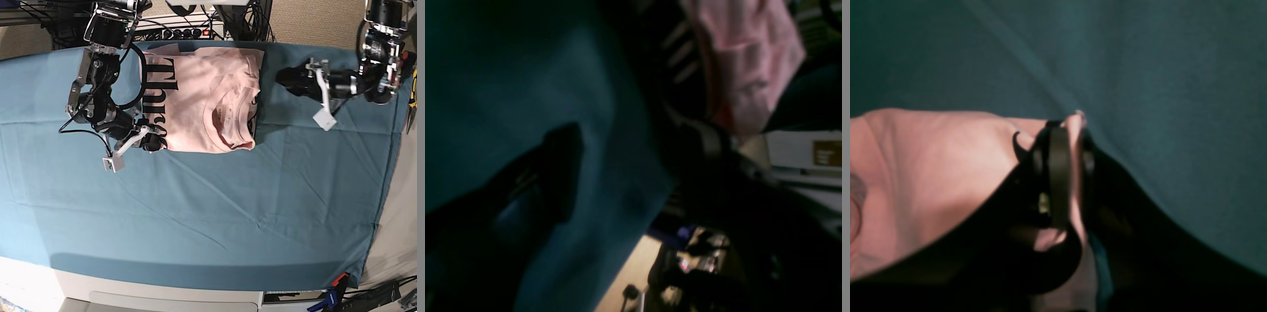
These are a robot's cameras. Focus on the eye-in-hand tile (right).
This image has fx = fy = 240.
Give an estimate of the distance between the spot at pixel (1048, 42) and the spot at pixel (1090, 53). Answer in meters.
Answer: 0.033 meters
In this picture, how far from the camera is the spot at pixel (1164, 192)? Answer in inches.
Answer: 4.3 inches
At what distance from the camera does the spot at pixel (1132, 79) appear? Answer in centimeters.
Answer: 12.4 centimeters
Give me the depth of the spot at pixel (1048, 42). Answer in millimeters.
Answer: 157 millimeters
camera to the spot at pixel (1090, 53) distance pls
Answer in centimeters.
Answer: 14.0 centimeters
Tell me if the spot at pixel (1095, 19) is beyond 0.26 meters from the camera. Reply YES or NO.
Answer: NO
